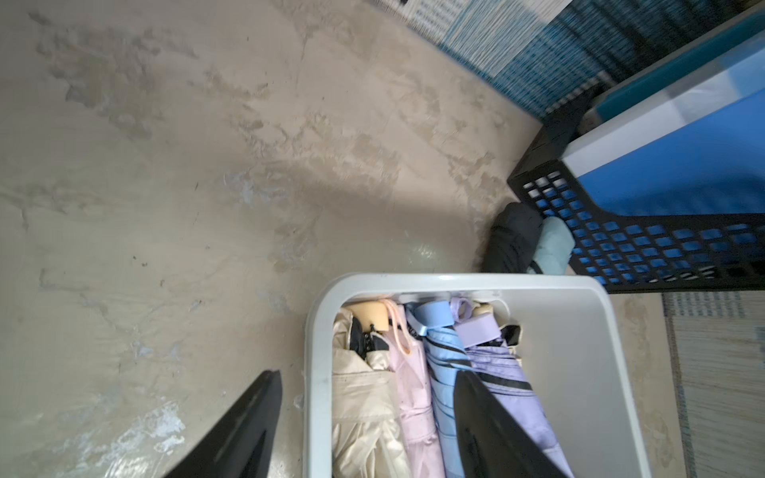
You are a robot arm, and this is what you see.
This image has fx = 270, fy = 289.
- Horizontal alignment with the black umbrella @ (513, 239) requires moving which way, left or right?
- right
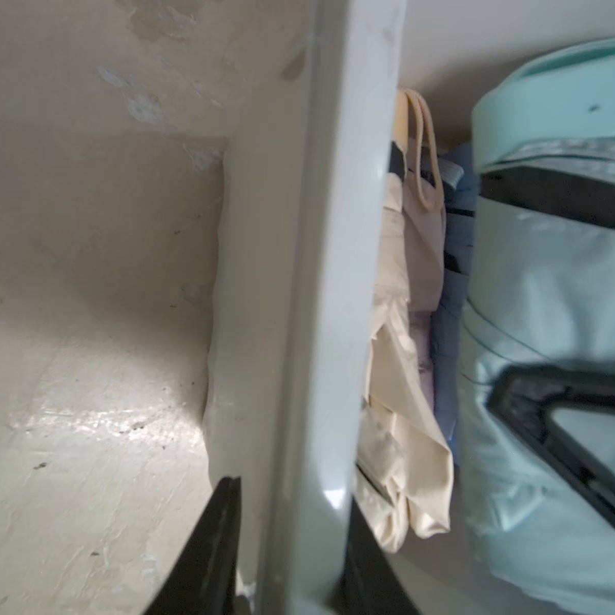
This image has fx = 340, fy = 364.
- Horizontal alignment with the mint-green umbrella @ (608, 292) requires moving which way, left or right?
- right
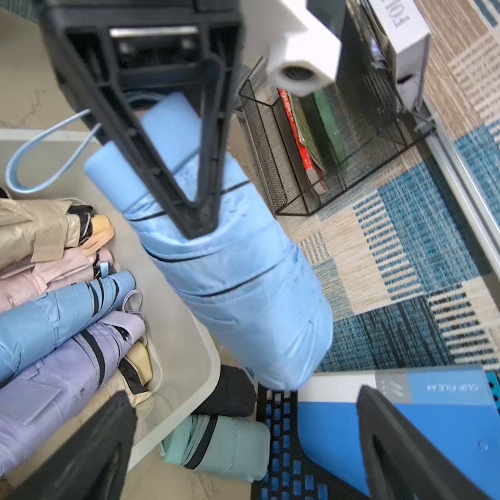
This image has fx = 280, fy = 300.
- Horizontal alignment with the black umbrella @ (233, 389) requires moving which way, left or right?
- left
